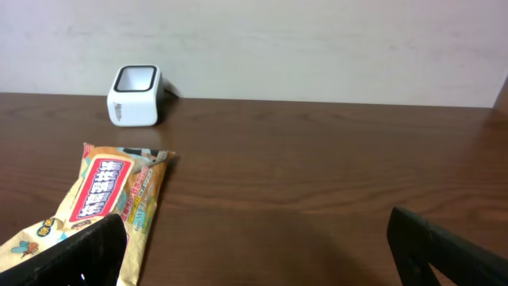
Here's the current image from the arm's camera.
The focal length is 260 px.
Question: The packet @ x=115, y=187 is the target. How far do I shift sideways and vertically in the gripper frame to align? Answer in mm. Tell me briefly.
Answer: Go 148 mm left and 89 mm down.

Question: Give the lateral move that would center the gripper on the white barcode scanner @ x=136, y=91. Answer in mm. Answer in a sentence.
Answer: Centering the tool tip on the white barcode scanner @ x=136, y=91 calls for a sideways translation of 213 mm left.

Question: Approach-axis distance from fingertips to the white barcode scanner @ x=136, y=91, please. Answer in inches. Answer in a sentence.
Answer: Looking down the gripper's axis, the fingertips are behind the white barcode scanner @ x=136, y=91 by 15.4 in.

